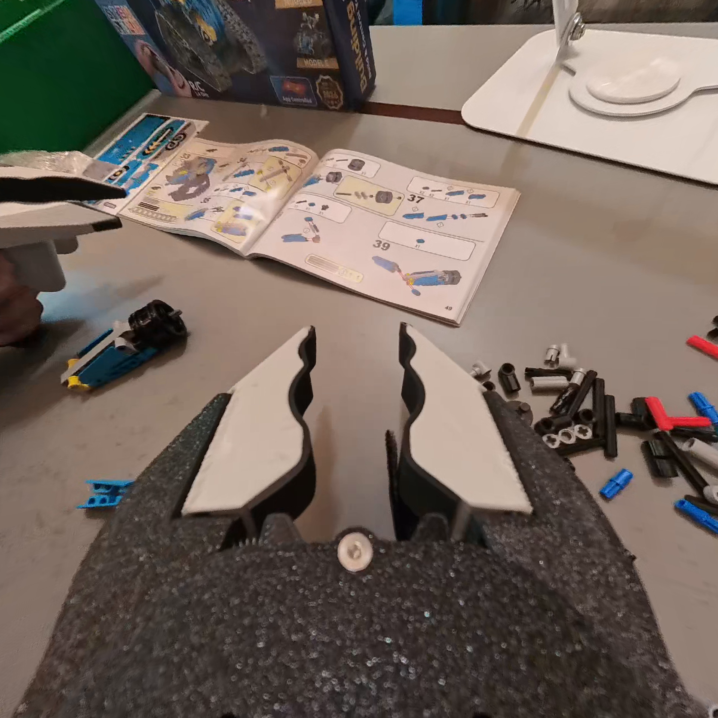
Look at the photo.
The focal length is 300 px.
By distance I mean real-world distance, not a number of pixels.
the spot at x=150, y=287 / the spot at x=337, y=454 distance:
227 millimeters.
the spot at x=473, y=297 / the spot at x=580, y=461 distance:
110 millimeters.
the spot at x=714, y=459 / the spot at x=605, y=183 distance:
192 millimeters.
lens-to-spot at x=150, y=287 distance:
265 millimeters.
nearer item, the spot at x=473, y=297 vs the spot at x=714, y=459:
The spot at x=714, y=459.
